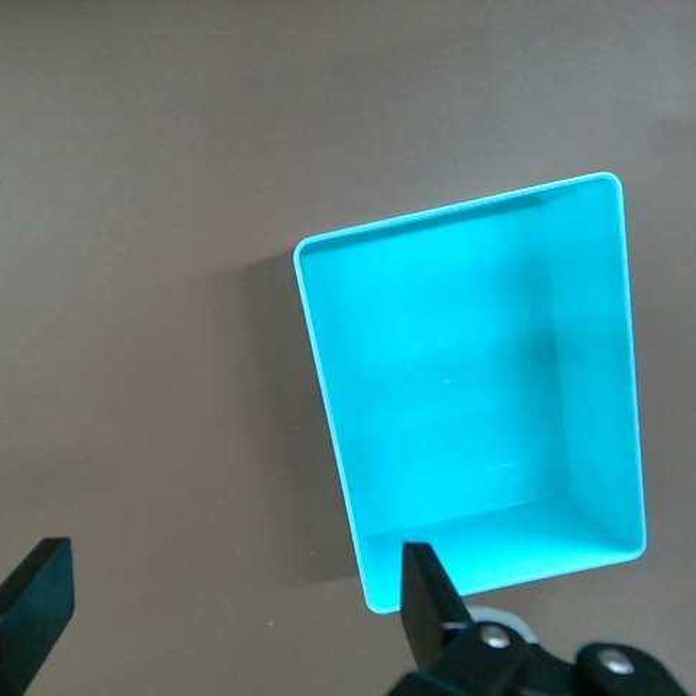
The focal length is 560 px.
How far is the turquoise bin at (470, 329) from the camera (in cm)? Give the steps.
True span ≈ 32.6 cm
Opposite edges: (453, 206), (532, 578)
Apparent span = √((532 - 453)² + (578 - 206)²) = 380 px
Distance = focal length × true span / apparent span = 560 × 32.6 / 380 = 48.0 cm
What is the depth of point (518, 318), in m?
0.519
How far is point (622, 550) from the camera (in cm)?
47.3
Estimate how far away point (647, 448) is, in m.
0.553
